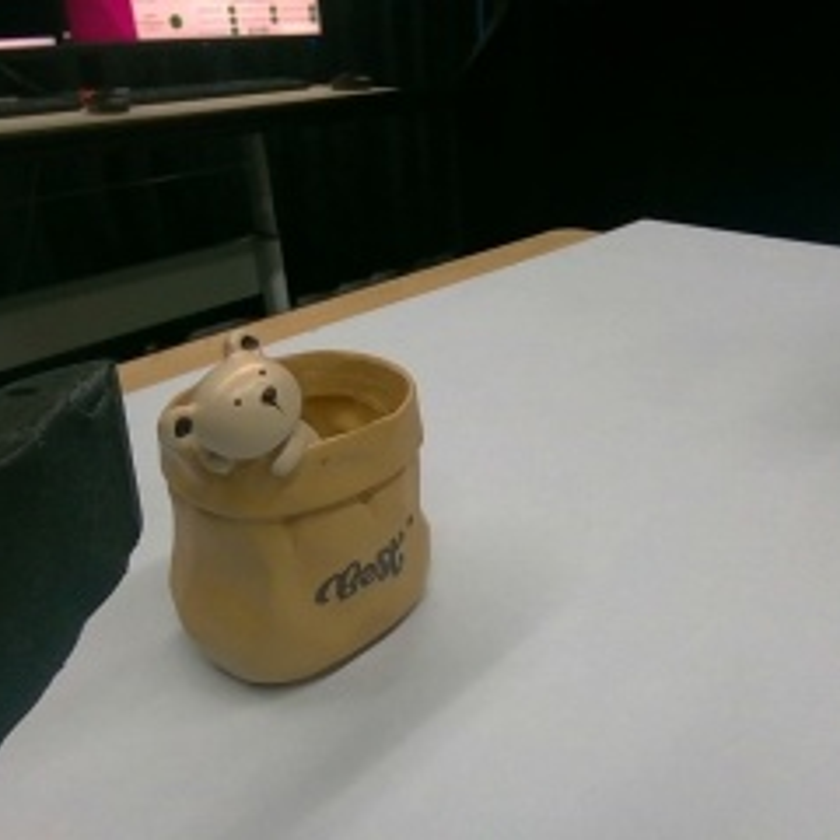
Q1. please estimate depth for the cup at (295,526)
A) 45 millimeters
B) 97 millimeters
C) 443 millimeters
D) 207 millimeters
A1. D

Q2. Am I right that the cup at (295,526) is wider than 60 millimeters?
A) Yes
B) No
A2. A

